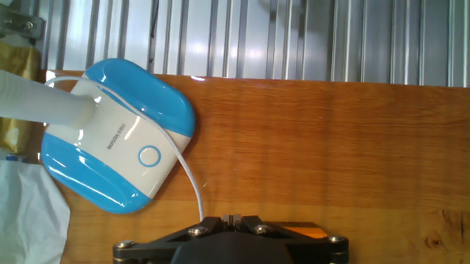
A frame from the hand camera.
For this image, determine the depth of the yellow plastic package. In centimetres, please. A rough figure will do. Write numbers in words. Forty-two centimetres.
